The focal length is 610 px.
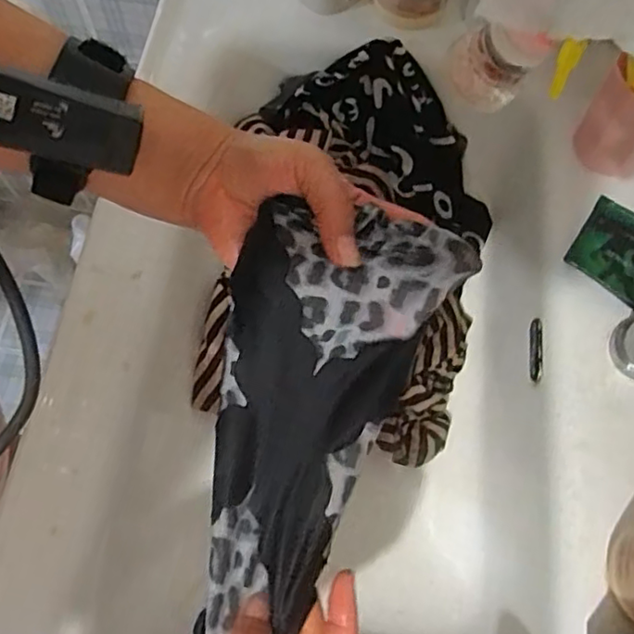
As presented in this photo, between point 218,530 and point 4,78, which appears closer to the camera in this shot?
point 4,78

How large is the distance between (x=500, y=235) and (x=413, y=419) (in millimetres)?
213

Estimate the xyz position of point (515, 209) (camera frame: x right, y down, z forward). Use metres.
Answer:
(0.201, -0.109, 0.613)

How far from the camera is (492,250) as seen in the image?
24.65 inches

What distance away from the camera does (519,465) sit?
1.867ft

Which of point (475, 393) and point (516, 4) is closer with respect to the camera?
point (516, 4)

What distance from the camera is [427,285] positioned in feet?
0.953

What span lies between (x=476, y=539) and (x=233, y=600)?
28.0cm

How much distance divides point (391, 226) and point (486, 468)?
0.363 metres

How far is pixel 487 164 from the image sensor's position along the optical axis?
2.033 feet

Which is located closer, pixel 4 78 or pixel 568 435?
pixel 4 78

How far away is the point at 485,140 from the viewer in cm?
60.9

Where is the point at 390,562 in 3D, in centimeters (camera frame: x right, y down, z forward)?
(6.2, 20.7, 52.5)

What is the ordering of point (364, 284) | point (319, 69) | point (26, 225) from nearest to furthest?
point (364, 284) < point (319, 69) < point (26, 225)

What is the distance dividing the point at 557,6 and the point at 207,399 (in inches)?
15.62

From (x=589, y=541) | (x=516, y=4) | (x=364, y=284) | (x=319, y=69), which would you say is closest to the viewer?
(x=516, y=4)

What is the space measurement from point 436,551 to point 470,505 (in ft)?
0.162

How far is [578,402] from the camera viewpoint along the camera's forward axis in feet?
1.476

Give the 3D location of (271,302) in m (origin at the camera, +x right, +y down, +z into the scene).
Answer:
(-0.023, -0.007, 0.304)

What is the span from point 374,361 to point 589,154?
12.82 inches

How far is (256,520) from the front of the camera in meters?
0.315

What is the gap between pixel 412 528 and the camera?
0.539 m

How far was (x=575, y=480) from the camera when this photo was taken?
42.7 cm
